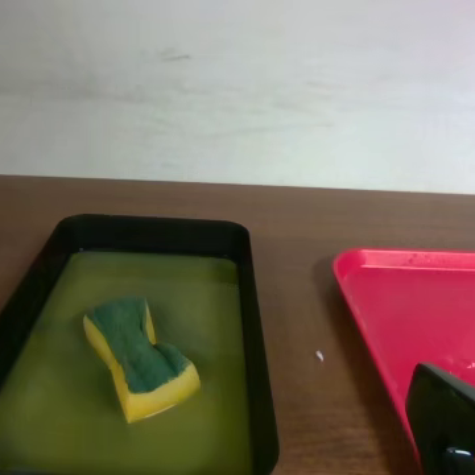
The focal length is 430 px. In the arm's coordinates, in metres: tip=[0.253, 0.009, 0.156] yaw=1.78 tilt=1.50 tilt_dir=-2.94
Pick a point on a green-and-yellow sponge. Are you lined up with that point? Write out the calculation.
Green-and-yellow sponge: at (153, 374)
Where the gripper would land if it went straight down: below the image
Offset right in the image ≈ -0.022 m
Offset up in the image ≈ 0.130 m
Image right, in the arm's axes = (cos(yaw), sin(yaw)) = (cos(1.78), sin(1.78)) = (-0.208, 0.978)
Image up, in the arm's axes = (-sin(yaw), cos(yaw)) = (-0.978, -0.208)
Move = offset right × image right + offset up × image up = -0.022 × (-0.208, 0.978) + 0.130 × (-0.978, -0.208) = (-0.123, -0.049) m
Target = tip + move = (0.253, 0.009) + (-0.123, -0.049) = (0.130, -0.040) m
Length of the move = √((-0.123)² + (-0.049)²) = 0.132 m
Lined up (within 0.02 m)? 0.132 ≥ 0.02, so no
